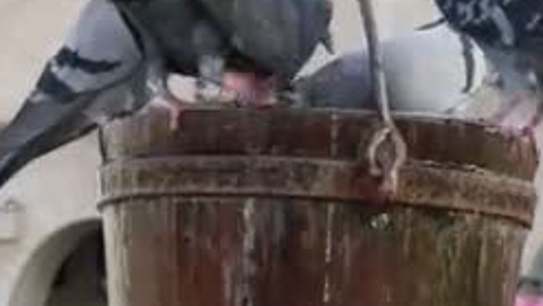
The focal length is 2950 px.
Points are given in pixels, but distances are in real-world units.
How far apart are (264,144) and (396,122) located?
0.29 meters

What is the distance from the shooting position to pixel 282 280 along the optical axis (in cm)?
622

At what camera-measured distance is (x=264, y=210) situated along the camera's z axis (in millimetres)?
6276

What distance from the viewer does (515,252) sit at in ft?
21.7

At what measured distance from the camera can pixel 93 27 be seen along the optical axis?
8.02 m

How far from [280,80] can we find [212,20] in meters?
0.32

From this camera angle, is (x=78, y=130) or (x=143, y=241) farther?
(x=78, y=130)

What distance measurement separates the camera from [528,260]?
24798mm

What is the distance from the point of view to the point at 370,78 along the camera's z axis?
6700 mm

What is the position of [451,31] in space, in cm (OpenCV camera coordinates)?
(47, -31, 761)

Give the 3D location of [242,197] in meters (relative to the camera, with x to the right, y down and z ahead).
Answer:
(-0.06, 0.09, 6.29)

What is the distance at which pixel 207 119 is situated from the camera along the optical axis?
20.9 ft

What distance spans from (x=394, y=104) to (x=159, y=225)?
78cm

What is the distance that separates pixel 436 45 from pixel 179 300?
1401mm

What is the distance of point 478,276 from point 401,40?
38.6 inches

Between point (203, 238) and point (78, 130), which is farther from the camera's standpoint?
point (78, 130)

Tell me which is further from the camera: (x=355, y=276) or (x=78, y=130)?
(x=78, y=130)

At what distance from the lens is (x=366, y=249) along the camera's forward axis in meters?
6.25

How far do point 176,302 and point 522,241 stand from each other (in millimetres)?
845

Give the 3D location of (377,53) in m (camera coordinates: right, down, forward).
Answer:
(0.23, -0.22, 6.52)

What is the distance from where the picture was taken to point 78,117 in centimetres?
768
